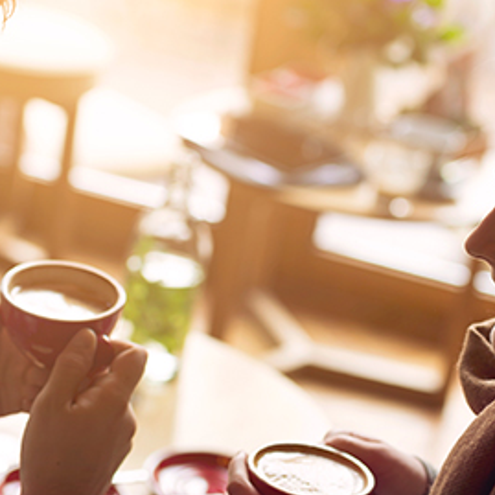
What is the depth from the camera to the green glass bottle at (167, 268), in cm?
179.4
